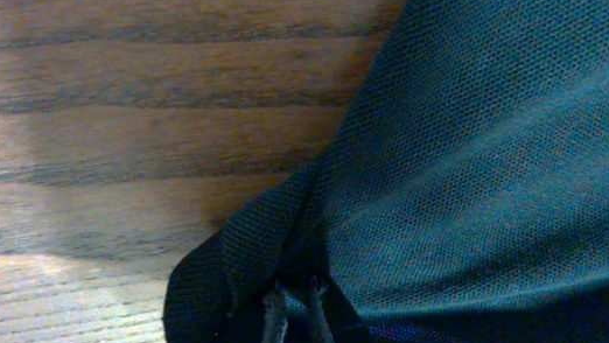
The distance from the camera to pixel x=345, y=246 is 0.090 metres.
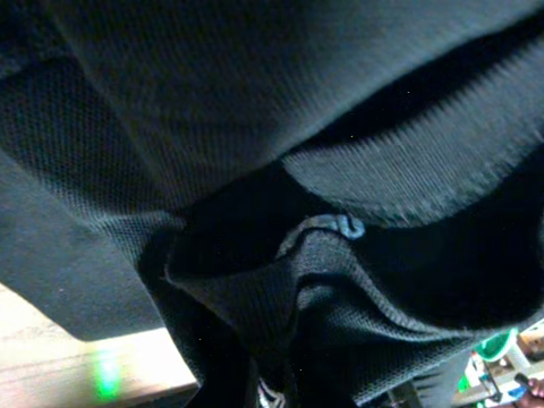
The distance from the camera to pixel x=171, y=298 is 0.096 metres.
